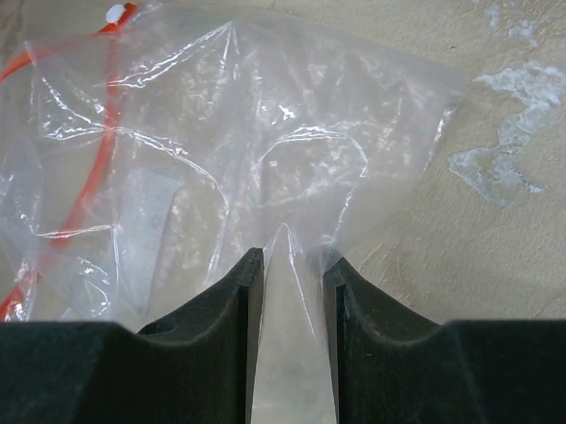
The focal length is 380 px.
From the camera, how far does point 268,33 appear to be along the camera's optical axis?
0.725ft

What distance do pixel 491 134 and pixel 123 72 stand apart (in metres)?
0.26

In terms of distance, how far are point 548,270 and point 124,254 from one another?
26.0 centimetres

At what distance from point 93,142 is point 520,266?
0.30 meters

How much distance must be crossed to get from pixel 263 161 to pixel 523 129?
13.0cm

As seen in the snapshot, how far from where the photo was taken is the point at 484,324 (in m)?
0.03

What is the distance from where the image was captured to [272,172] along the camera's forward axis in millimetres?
217

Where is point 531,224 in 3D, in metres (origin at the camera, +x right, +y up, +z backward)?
(0.101, -0.005, -0.150)

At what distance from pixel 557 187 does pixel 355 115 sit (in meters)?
0.10

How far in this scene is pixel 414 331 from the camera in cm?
7.0

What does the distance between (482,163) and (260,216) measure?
0.12m

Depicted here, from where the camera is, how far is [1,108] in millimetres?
396

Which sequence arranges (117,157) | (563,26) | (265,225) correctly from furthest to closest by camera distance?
(117,157)
(265,225)
(563,26)

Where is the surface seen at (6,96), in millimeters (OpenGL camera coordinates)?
(-282, 118, -392)

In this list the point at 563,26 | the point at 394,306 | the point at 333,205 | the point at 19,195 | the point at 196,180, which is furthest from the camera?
the point at 19,195

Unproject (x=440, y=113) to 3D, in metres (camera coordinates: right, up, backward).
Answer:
(0.072, 0.045, -0.170)

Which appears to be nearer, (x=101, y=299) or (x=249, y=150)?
(x=249, y=150)

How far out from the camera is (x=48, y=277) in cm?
32.3

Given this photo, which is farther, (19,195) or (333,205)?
(19,195)

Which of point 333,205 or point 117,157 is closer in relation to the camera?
point 333,205

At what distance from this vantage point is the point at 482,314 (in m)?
0.16

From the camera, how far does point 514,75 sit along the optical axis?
0.506 ft

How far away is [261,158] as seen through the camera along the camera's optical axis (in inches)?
8.68
